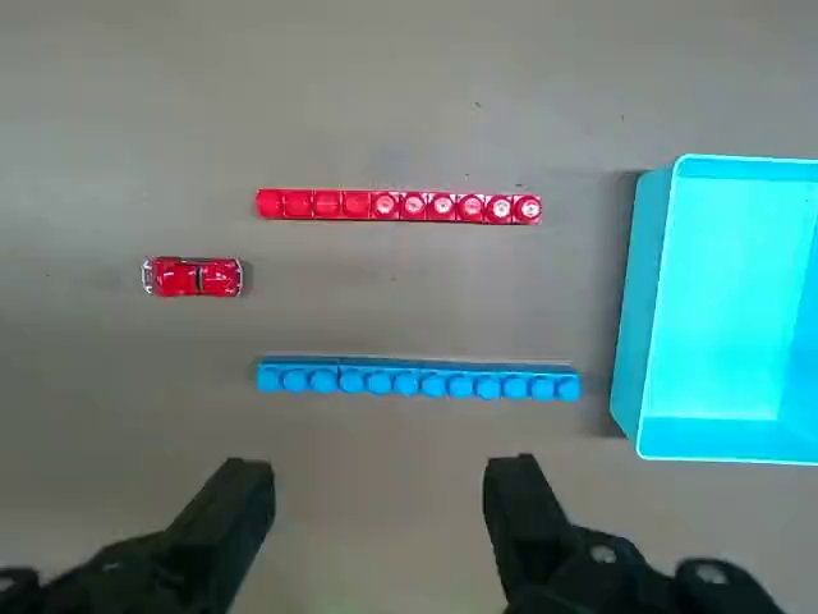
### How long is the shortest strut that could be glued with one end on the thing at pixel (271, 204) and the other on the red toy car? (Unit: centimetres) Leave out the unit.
6.4

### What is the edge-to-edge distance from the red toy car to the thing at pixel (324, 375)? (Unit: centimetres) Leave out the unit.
8.2

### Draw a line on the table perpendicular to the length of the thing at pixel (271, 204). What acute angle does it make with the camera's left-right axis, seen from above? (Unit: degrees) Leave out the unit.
85

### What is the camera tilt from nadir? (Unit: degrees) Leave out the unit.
10

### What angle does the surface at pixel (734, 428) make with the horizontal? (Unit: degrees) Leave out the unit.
82

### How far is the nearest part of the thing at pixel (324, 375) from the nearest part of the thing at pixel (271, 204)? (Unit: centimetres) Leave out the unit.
16.2

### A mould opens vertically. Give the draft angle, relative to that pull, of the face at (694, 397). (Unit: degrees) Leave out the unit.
89

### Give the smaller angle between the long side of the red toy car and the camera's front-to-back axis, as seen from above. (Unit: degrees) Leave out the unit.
86

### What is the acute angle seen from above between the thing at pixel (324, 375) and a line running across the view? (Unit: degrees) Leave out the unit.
2

